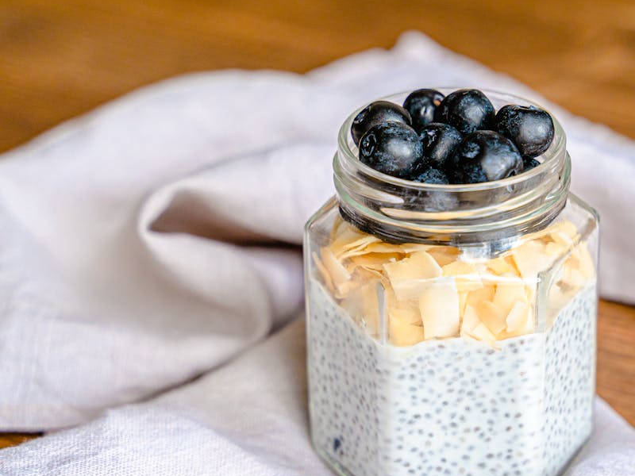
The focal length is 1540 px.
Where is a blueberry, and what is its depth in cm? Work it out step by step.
Location: (484, 158)
Opposite edges: (449, 165), (519, 153)
Size in the image = sqrt((519 - 449)**2 + (165 - 153)**2) = 71 px
Physical size ~ 1.7 cm
Distance = focal length * physical size / size in the image = 1540 * 1.7 / 71 = 36.9 cm
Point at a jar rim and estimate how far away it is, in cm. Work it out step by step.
Location: (463, 200)
Opposite edges: (340, 197), (568, 191)
Size in the image = sqrt((568 - 340)**2 + (197 - 191)**2) = 228 px
Physical size ~ 5.6 cm
Distance = focal length * physical size / size in the image = 1540 * 5.6 / 228 = 37.8 cm
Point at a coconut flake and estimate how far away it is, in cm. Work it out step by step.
Location: (412, 274)
Opposite edges: (391, 285), (436, 262)
Size in the image = sqrt((436 - 391)**2 + (285 - 262)**2) = 51 px
Physical size ~ 1.2 cm
Distance = focal length * physical size / size in the image = 1540 * 1.2 / 51 = 36.2 cm
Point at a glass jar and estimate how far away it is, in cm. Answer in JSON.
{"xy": [451, 335], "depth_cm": 37.9}
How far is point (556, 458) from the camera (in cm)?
41.6
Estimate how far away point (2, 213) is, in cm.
49.2
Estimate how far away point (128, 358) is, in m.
0.455
